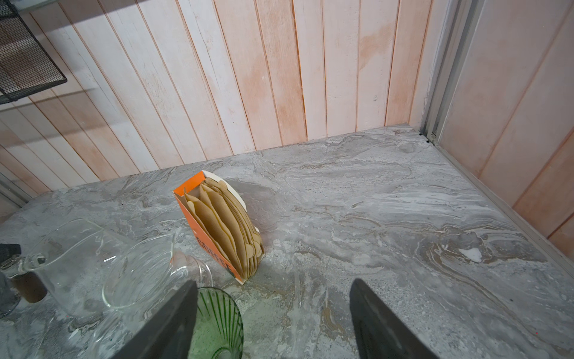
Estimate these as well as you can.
Q1. Guess how far pixel (156, 326) is from the lens.
A1. 6.2 cm

Q2. Depth comparison between pixel (164, 267) and pixel (313, 129): which is farther?
A2. pixel (313, 129)

Q3. If I'm looking through this camera, how far away is pixel (217, 265)?
A3. 31.7 cm

